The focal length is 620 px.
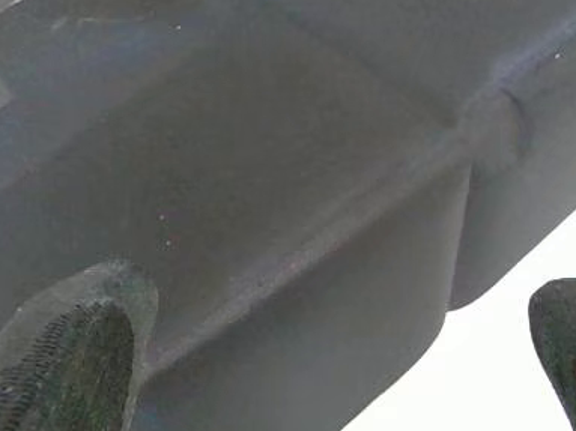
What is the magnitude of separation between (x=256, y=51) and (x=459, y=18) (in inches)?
2.93

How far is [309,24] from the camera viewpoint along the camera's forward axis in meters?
0.22

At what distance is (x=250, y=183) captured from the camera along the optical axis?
0.19m

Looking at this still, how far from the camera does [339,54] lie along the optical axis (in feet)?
0.70

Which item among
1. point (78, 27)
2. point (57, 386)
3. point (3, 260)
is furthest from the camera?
point (78, 27)

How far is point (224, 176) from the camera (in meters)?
0.19

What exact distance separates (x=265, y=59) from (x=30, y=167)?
0.286ft

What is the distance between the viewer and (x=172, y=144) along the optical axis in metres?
0.20

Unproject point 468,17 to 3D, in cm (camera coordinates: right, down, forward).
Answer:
(6.5, -7.2, 21.5)

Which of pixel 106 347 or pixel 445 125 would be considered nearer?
pixel 106 347

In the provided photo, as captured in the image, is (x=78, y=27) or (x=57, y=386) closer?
(x=57, y=386)

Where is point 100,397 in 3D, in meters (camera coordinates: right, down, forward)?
(-0.023, 0.023, 0.077)

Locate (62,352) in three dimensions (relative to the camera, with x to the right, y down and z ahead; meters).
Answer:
(-0.026, 0.016, 0.071)

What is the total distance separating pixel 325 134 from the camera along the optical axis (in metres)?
0.20

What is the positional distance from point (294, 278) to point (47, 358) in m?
0.11

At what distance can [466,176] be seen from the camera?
0.664 ft

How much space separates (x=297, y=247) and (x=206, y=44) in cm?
8.8

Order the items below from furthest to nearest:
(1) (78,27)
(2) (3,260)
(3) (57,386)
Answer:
(1) (78,27), (2) (3,260), (3) (57,386)

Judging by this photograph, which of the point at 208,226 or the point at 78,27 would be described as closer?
the point at 208,226

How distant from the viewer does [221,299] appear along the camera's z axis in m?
0.17

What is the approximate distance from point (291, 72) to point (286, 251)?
2.66 inches

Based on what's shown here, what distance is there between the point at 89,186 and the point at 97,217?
0.47 inches

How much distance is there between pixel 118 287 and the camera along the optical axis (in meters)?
0.09
